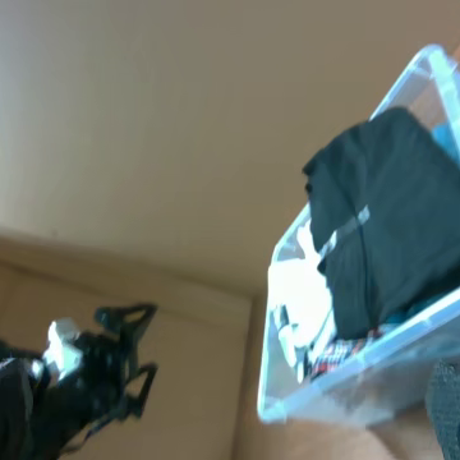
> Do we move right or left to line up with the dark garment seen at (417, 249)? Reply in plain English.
Right!
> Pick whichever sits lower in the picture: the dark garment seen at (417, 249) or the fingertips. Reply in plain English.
The fingertips are lower in the picture.
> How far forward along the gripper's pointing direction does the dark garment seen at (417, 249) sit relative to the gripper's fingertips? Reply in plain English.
Approximately 20.9 centimetres.
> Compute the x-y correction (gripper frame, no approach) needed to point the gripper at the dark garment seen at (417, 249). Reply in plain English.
Shift 13.4 centimetres to the right and 7.4 centimetres down.
